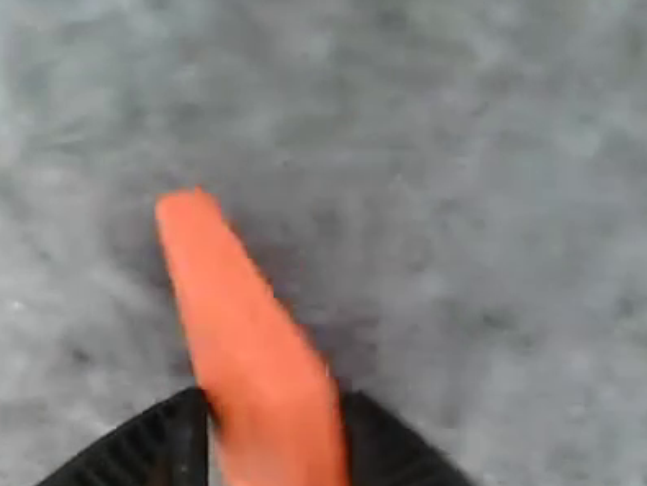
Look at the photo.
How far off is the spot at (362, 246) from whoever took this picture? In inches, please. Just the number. 4.5
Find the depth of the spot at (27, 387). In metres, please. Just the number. 0.120
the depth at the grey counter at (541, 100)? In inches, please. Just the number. 4.3
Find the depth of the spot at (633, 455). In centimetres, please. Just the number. 12.9
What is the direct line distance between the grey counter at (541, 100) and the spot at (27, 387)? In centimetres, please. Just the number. 9.2
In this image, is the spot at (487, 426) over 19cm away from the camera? no
